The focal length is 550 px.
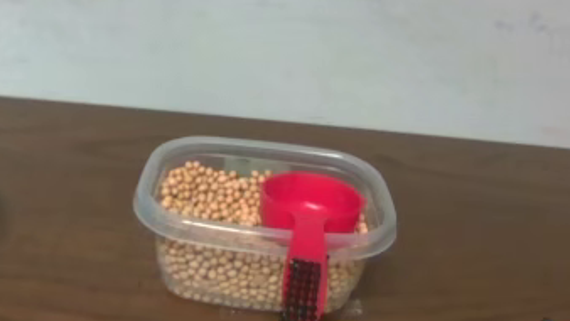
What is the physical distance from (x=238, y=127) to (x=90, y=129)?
0.15m

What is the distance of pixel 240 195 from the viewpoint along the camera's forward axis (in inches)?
14.98

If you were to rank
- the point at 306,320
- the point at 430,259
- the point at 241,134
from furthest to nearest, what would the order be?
the point at 241,134 > the point at 430,259 > the point at 306,320

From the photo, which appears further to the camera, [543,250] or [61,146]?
[61,146]

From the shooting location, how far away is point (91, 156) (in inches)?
19.55

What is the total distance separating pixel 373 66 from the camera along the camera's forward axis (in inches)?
23.60

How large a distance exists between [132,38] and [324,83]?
208 mm

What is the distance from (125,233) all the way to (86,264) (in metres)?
0.04

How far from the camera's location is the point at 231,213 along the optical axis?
0.36 m

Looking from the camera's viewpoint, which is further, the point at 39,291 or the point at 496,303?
the point at 496,303

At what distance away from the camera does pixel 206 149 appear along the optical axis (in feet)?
1.28

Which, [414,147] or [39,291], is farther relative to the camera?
[414,147]

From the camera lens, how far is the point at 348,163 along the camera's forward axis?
1.301 feet

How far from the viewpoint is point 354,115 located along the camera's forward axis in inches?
24.54

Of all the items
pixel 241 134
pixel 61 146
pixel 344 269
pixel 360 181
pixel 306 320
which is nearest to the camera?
pixel 306 320

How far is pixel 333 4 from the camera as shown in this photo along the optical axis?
1.857 feet

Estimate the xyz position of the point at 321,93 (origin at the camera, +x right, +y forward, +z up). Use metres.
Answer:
(0.038, 0.608, 0.071)

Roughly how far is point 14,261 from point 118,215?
8.7 centimetres

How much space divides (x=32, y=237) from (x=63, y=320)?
0.296 feet

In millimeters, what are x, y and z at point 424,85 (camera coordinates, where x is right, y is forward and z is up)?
(149, 614, 80)

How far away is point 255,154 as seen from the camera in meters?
0.40

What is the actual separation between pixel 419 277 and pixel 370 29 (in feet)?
0.92

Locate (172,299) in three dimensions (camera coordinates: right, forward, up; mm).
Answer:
(-73, 343, -90)
